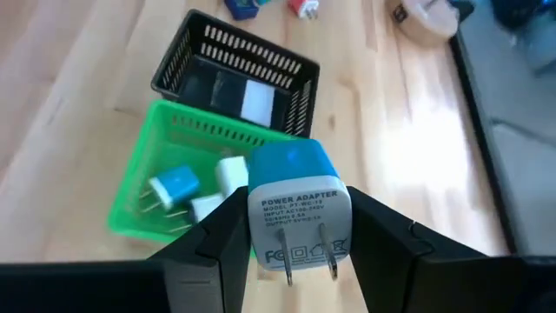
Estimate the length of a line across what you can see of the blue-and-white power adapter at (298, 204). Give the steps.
Real size ≈ 4.7 cm
Edges: (293, 141), (305, 268)
Size in the image = sqrt((305 - 293)^2 + (268 - 141)^2) = 128 px
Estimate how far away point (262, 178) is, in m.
0.094
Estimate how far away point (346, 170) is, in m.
0.352
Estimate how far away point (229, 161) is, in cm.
26.0
